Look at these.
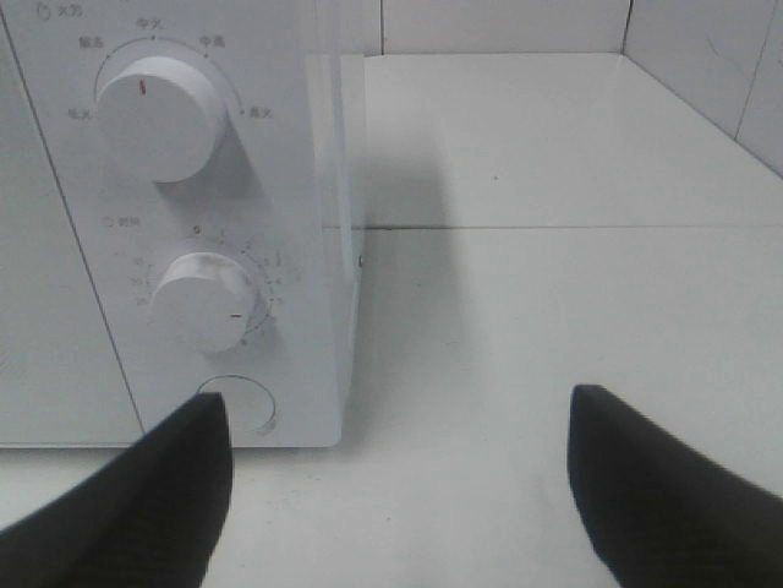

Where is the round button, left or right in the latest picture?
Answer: Left.
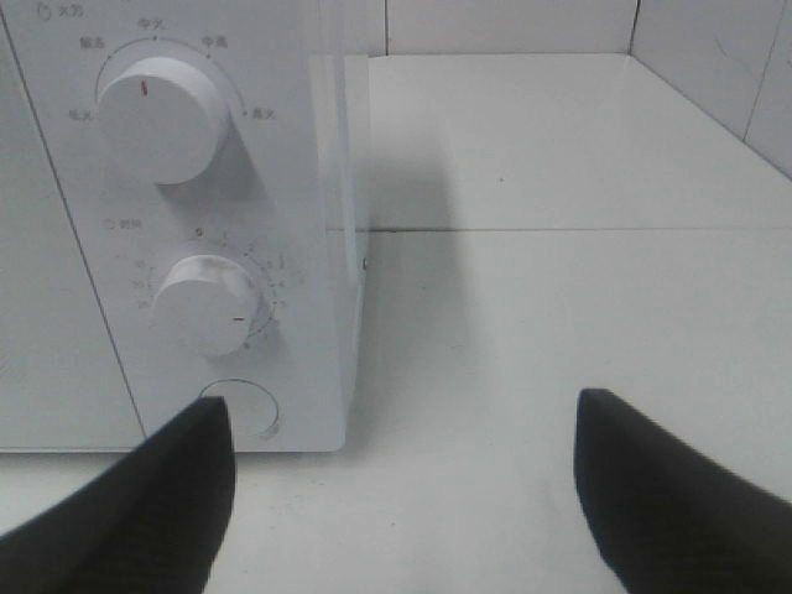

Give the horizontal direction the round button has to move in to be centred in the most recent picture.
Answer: Right.
